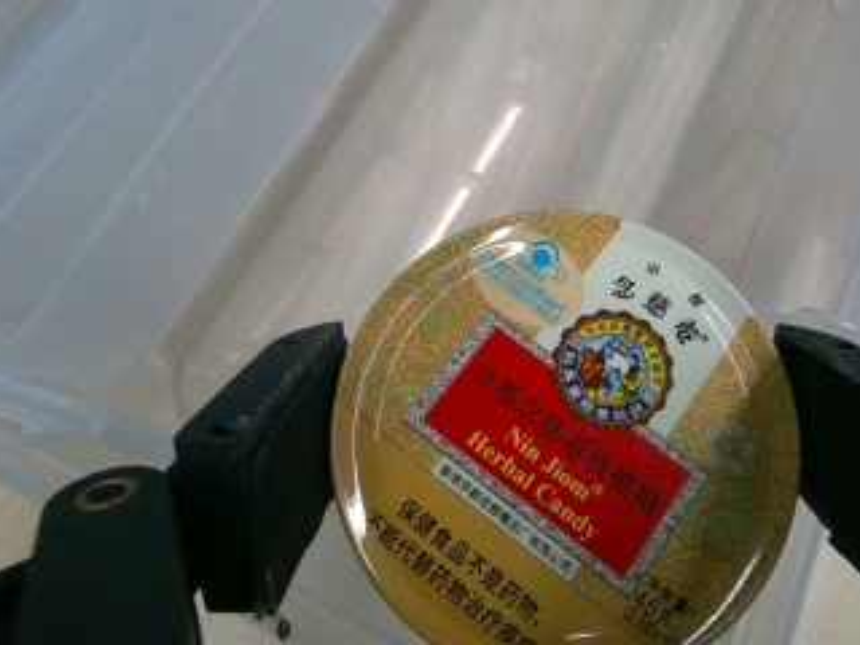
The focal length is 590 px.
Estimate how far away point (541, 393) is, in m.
0.082
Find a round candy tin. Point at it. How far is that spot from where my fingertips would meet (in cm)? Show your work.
Where the fingertips would meet: at (555, 361), depth ≈ 11.4 cm
Round candy tin: at (565, 436), depth ≈ 8.2 cm
Ahead = object depth − fingertip depth = 8.2 − 11.4 = -3.2 cm
Right of the fingertips ≈ -0.1 cm
Down from the fingertips ≈ 0.8 cm
Distance = √(ahead² + right² + down²) = √((-3.2)² + (-0.1)² + 0.8²) = 3.3 cm
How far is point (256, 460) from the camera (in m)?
0.066
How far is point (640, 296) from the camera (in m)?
0.085
